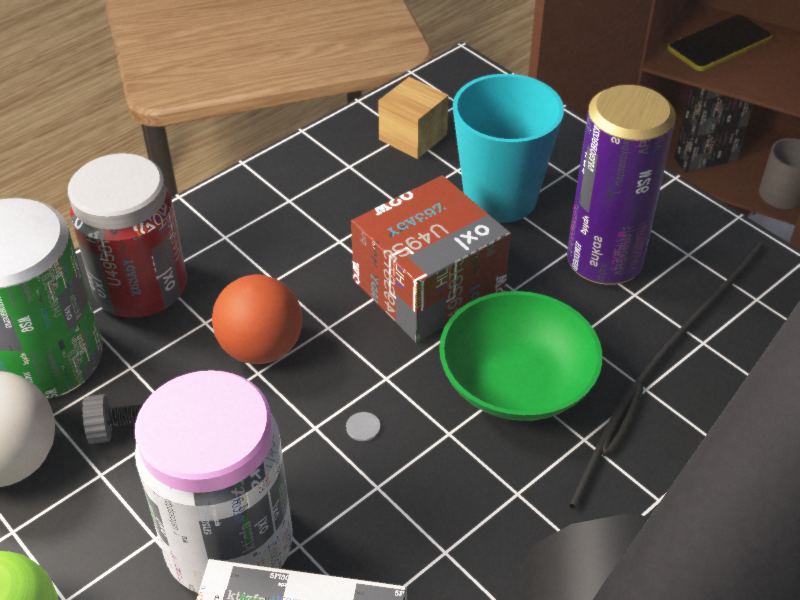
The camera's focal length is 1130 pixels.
The depth of the jar @ (x=213, y=474) is 0.533 m.
The depth of the bolt @ (x=105, y=417) is 0.674 m.
The depth of the block @ (x=413, y=117) is 0.841 m.
The depth of point (x=490, y=183) is 0.787 m.
The depth of point (x=586, y=193) is 0.728 m.
